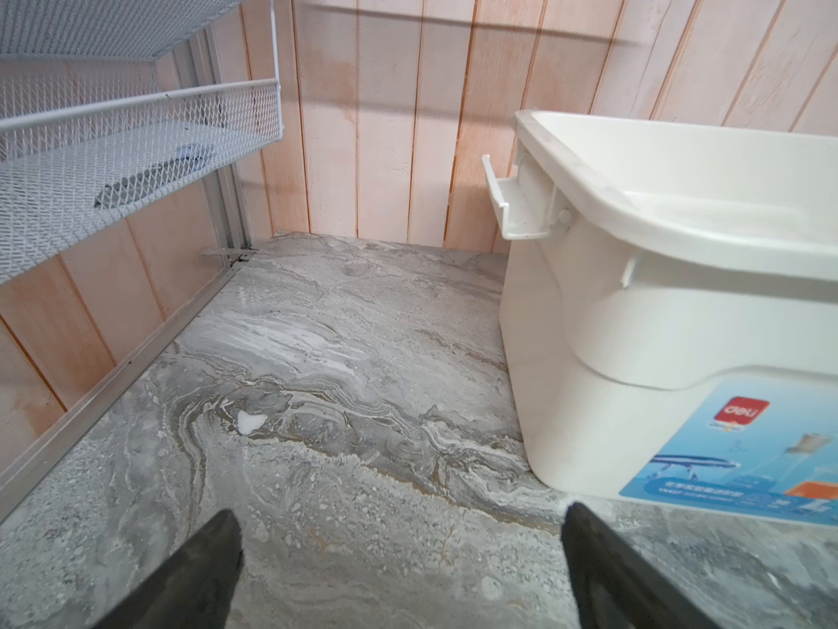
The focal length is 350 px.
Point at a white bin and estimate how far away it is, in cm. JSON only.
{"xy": [709, 295], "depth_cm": 11.9}
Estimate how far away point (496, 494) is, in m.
0.220
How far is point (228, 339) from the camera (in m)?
0.317
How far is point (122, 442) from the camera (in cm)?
23.4
